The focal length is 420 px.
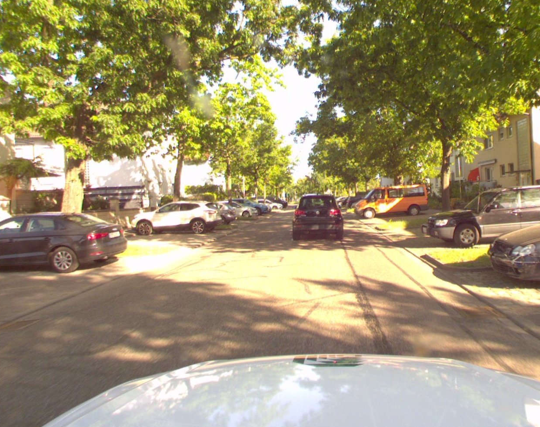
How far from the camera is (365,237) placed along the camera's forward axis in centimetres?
1492

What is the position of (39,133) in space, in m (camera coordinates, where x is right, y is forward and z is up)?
(-7.48, 14.93, 2.65)

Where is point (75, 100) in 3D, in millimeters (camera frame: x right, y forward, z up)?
(-6298, 14728, 3722)

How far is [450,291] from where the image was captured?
6396 mm

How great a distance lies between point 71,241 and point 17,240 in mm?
1225

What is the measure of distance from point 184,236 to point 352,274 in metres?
12.0

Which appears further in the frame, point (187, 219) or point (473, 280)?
point (187, 219)

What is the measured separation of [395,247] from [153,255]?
7075mm

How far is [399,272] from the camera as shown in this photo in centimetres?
797

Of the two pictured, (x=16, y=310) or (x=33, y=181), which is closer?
(x=16, y=310)

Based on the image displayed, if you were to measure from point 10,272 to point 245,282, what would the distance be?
6836mm

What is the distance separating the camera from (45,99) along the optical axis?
13.1m

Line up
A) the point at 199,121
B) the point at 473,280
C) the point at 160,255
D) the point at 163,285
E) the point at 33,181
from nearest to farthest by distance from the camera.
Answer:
1. the point at 473,280
2. the point at 163,285
3. the point at 160,255
4. the point at 33,181
5. the point at 199,121

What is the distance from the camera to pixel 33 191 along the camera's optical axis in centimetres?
2028

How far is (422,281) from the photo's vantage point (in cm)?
721

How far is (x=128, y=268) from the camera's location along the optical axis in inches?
436

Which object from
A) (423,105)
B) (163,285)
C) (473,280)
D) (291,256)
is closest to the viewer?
(473,280)

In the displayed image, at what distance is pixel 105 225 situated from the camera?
11183mm

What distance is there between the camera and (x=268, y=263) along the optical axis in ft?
32.4

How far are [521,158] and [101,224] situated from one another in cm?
2711

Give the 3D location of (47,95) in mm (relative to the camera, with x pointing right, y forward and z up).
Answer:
(-6106, 12540, 3265)

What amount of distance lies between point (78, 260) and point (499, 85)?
10428 millimetres

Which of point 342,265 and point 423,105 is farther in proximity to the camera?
point 423,105
